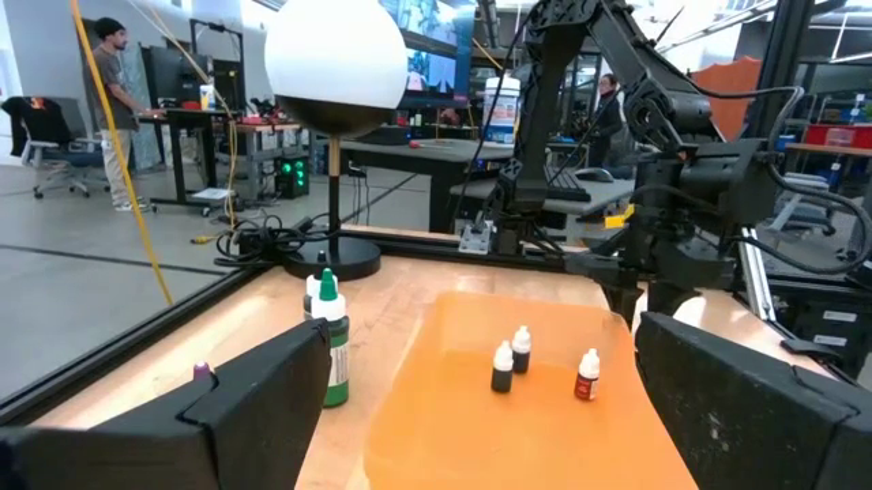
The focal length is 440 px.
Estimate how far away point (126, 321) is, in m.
2.095
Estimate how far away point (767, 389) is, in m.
0.067
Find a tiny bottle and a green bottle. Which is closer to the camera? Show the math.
Tiny bottle: at (500, 379), depth ≈ 40.5 cm
Green bottle: at (329, 305), depth ≈ 35.7 cm
Depths: 35.7 < 40.5
Answer: green bottle
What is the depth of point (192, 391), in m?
0.068
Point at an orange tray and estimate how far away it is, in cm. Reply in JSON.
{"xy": [461, 436], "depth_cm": 35.5}
